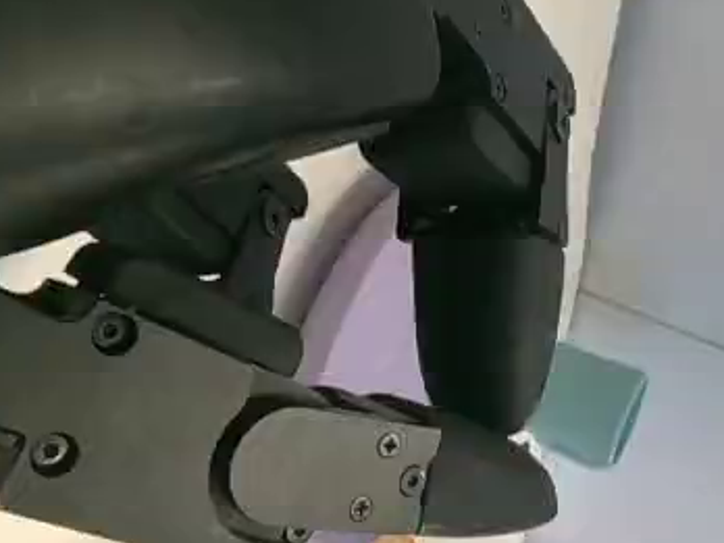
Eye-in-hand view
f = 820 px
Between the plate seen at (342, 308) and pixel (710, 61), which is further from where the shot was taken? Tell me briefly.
Pixel (710, 61), by depth.
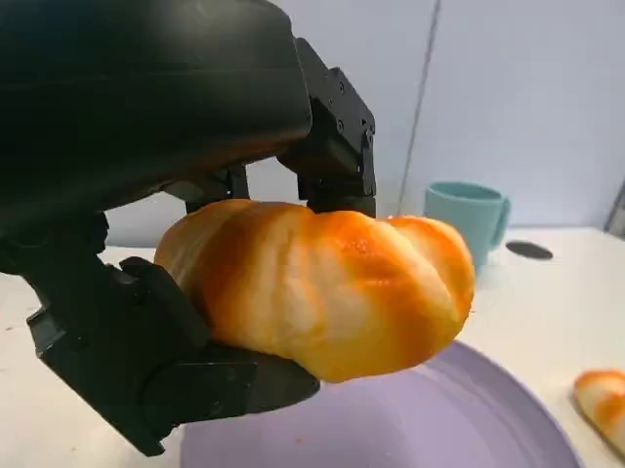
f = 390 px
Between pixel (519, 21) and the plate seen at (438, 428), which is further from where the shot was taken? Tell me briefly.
Pixel (519, 21), by depth.
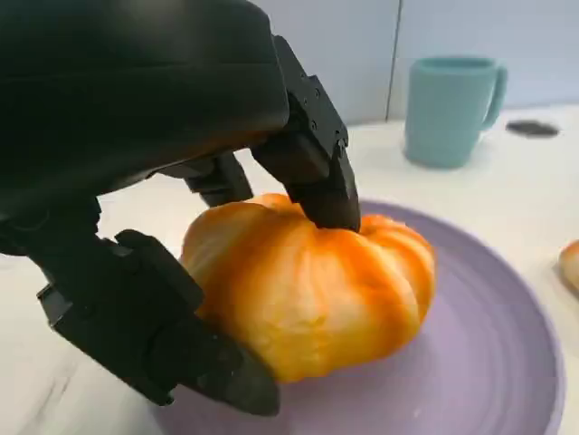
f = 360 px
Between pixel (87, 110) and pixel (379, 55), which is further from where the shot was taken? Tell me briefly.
Pixel (379, 55), by depth.
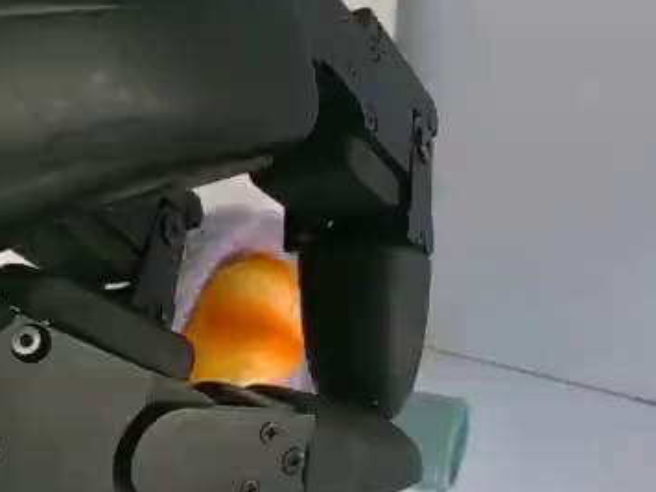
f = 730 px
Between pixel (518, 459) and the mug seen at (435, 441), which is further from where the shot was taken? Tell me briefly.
Pixel (518, 459), by depth.
